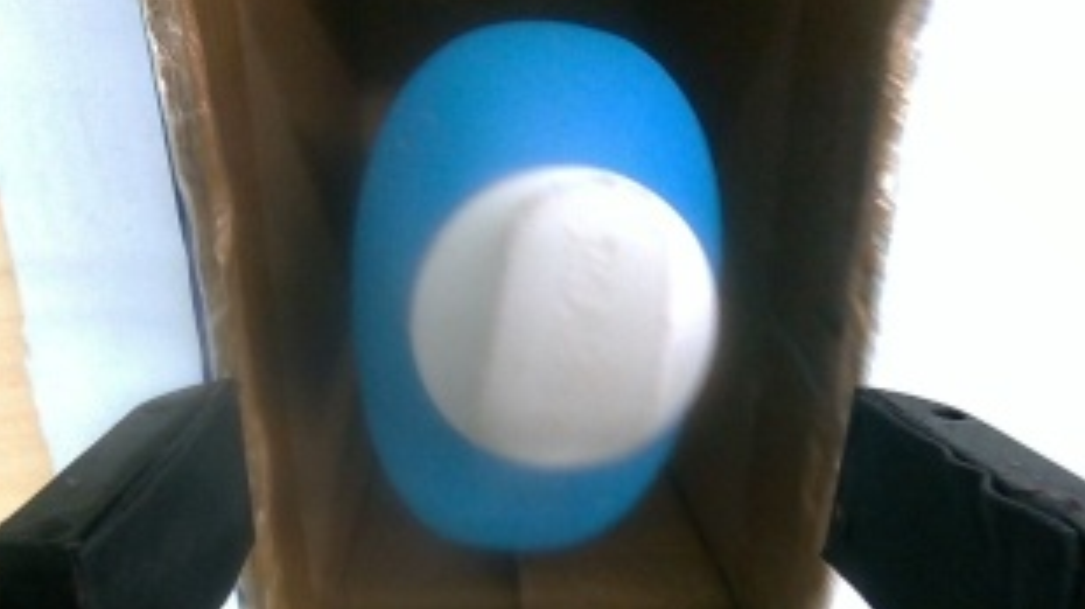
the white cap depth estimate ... 9.7 cm
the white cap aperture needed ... 4.0 cm
